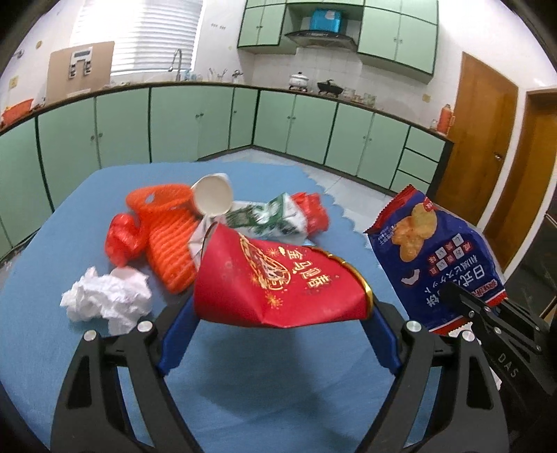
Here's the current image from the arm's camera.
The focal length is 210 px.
The point at (293, 130) is less than 4.4 meters from camera, true?
A. No B. Yes
-> B
Of the point at (402, 336) and the point at (308, 46), which lies nearer to the camera?
A. the point at (402, 336) B. the point at (308, 46)
-> A
Distance of the point at (228, 78) relative to the point at (293, 130)?
A. 0.77 meters B. 1.16 meters C. 0.50 meters
-> B
Is the point at (275, 102) in front of the point at (262, 385), as seen from the camera?
A. No B. Yes
-> A
